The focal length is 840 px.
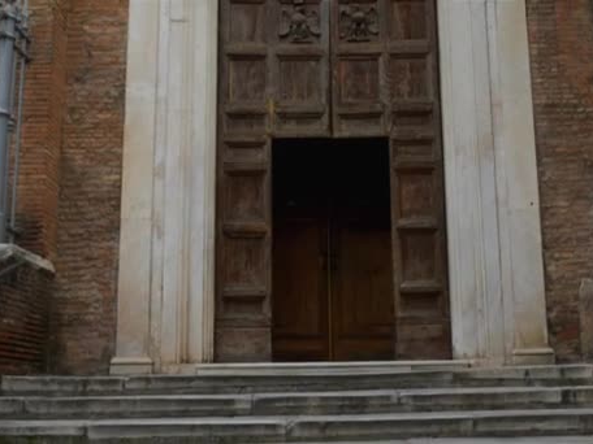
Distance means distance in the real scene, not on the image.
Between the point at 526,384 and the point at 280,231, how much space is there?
432cm

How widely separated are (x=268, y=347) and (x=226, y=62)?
2615mm

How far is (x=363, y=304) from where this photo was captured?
9276 mm

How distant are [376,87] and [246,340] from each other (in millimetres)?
2572

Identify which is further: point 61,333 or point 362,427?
point 61,333

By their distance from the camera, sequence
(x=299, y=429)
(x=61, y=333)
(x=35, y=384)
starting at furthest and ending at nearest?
(x=61, y=333) → (x=35, y=384) → (x=299, y=429)

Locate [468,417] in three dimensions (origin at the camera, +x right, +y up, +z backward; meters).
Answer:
(1.02, -1.16, -4.95)

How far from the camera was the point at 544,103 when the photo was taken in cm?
732

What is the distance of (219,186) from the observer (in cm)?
753

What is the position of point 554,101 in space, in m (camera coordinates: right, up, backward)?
(2.26, 1.05, -7.32)

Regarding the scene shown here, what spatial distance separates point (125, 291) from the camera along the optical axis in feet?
23.1

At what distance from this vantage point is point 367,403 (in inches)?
210

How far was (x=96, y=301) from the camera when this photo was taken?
710 centimetres

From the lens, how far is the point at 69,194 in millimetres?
7299

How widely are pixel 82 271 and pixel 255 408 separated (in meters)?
2.49

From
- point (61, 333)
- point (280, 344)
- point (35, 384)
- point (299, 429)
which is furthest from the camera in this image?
point (280, 344)

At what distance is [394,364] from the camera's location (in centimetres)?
662

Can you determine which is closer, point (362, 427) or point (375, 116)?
point (362, 427)

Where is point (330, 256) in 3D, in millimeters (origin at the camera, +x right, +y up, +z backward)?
(382, -382, -9344)

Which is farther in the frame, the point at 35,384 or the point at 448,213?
the point at 448,213

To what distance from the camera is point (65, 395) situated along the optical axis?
576 cm

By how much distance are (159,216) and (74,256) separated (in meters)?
0.78

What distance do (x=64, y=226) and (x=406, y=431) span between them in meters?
3.68
